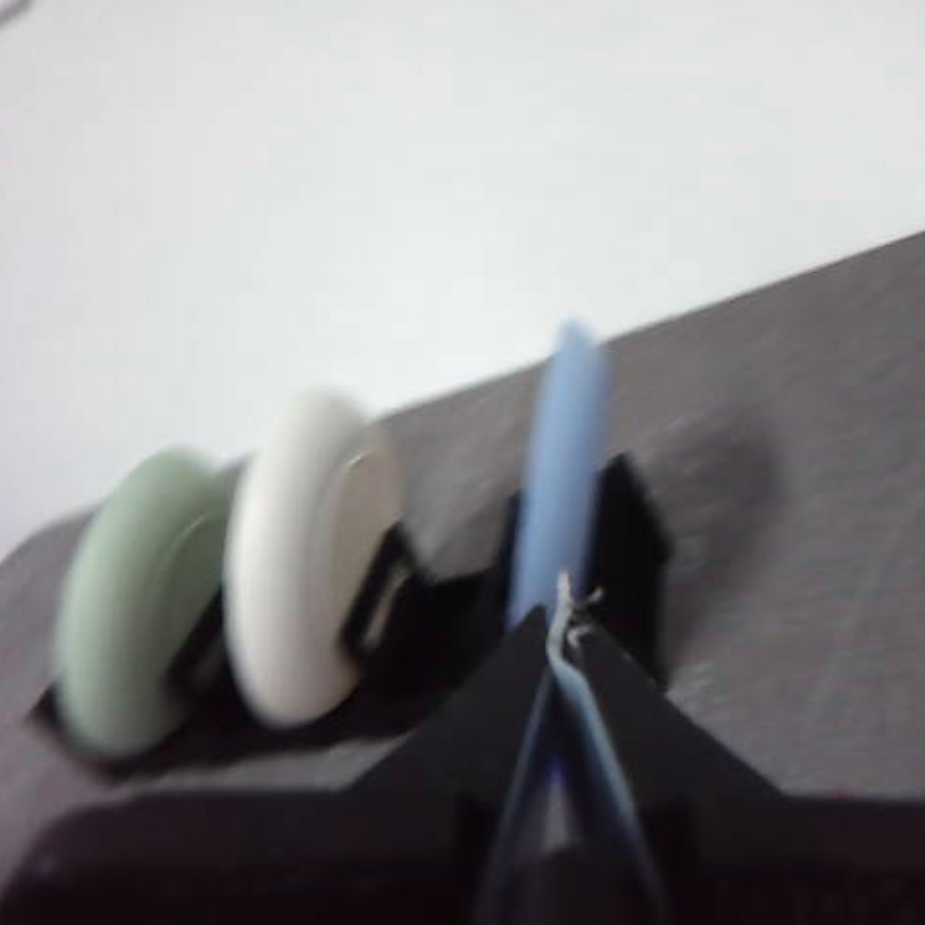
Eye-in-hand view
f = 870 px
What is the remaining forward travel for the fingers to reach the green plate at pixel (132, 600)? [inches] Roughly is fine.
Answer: Ignoring sideways offset, the green plate at pixel (132, 600) is ahead of the fingertips along the tool axis by 12 inches.
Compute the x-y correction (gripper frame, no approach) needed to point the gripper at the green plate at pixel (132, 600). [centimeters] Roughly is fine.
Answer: To center the green plate at pixel (132, 600) on the tool axis, the gripper moves 24 centimeters to the left and 18 centimeters down.
